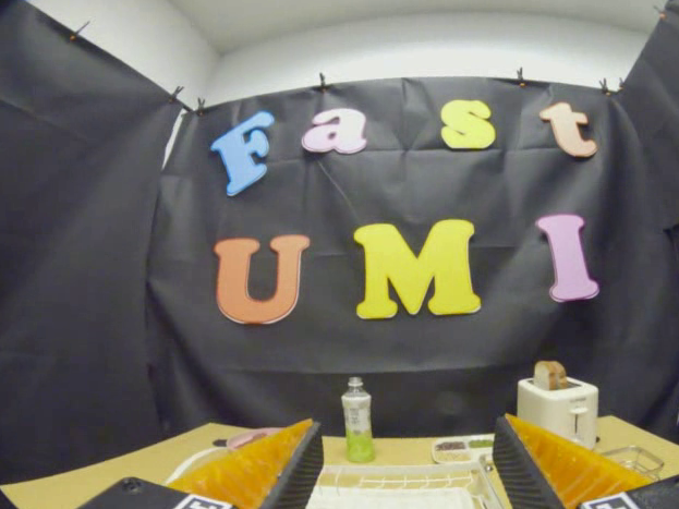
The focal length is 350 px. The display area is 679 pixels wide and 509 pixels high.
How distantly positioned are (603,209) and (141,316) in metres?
1.528

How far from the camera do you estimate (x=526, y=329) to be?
85.9 cm

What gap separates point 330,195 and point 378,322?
47.1 cm

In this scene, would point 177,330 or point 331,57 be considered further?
point 331,57

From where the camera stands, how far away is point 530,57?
122.8 centimetres

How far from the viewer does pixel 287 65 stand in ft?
5.111

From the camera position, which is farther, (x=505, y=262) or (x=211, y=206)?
(x=211, y=206)

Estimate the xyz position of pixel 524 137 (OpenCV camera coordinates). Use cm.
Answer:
(62.6, -49.7, 105.8)

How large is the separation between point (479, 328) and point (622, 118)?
1148 millimetres

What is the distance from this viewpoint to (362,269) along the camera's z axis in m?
1.013

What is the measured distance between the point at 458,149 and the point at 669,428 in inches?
53.24

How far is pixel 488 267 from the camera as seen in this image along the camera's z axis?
95.1cm

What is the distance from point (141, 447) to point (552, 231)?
4.881ft

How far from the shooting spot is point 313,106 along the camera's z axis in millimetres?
1245

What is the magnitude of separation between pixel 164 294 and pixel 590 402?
117.1cm

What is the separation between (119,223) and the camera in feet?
3.068

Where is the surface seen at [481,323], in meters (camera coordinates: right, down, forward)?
(0.388, 0.216, 0.898)

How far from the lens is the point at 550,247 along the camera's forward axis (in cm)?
92.2

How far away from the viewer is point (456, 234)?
996 millimetres

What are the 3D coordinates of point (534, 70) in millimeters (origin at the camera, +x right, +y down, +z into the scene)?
(802, -996, 1191)

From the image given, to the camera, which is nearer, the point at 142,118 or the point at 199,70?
the point at 142,118
